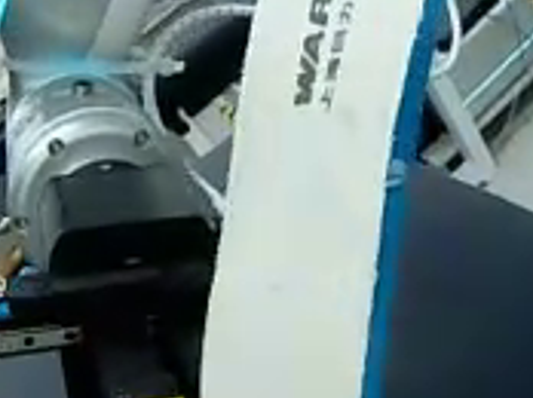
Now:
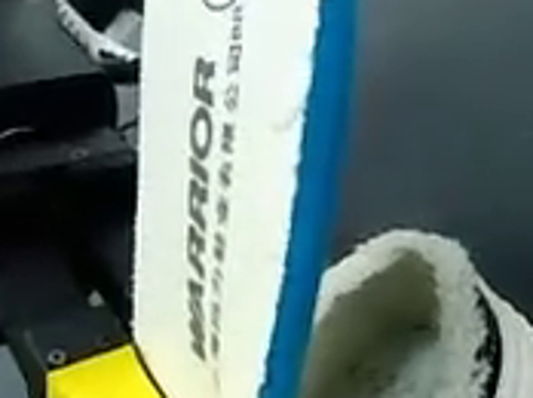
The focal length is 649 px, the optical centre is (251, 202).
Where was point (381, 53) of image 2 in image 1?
[429, 275]
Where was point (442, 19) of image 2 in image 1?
[487, 260]
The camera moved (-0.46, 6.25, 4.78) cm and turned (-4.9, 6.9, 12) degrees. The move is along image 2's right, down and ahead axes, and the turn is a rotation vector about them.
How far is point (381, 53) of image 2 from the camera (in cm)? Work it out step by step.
Match in image 1: (429, 275)
Lens distortion: too large to triangulate
Depth ≈ 29.0 cm
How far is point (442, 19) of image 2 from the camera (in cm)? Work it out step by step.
Match in image 1: (487, 260)
Lens distortion: too large to triangulate
Depth ≈ 27.3 cm
